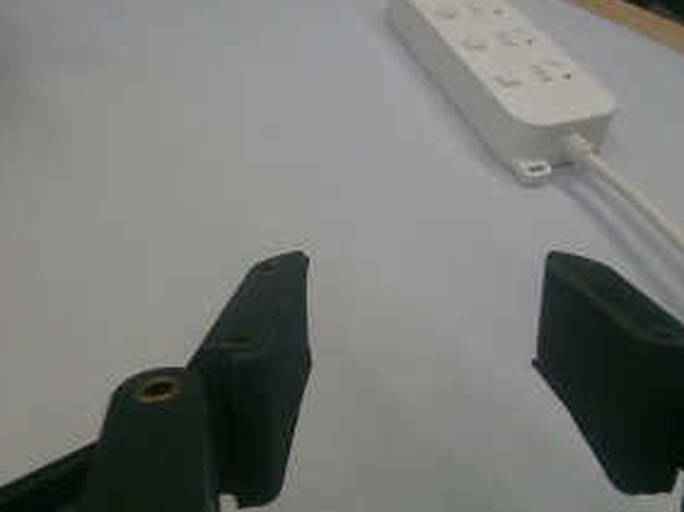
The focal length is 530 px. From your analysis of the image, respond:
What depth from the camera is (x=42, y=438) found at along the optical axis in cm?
18.7

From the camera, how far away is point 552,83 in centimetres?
29.3

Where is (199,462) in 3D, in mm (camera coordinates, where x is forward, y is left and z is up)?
(55, 15, -21)

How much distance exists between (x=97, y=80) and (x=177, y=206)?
132 millimetres

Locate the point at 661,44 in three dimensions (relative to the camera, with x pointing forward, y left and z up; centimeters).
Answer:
(39.5, -24.8, 16.4)

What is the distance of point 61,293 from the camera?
0.228m

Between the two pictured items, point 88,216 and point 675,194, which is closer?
point 88,216

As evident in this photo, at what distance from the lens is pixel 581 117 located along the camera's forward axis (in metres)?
0.272

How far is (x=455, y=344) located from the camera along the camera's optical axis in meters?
0.217

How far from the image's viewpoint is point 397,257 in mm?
247

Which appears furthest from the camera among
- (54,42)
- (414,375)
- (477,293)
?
(54,42)

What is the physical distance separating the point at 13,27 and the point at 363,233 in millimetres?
306

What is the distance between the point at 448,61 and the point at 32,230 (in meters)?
0.248

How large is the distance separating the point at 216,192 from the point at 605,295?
0.728 ft

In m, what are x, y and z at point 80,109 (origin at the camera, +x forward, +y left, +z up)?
(0.316, 0.153, 0.086)

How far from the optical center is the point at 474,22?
33.9 centimetres

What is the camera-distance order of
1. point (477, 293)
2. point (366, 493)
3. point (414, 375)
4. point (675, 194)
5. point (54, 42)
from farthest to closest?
1. point (54, 42)
2. point (675, 194)
3. point (477, 293)
4. point (414, 375)
5. point (366, 493)

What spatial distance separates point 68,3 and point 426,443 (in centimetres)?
40.9

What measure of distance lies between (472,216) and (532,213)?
0.033 m

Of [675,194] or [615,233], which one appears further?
[675,194]

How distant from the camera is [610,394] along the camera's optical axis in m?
0.077

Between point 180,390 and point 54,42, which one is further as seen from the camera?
point 54,42

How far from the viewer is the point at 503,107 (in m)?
0.278
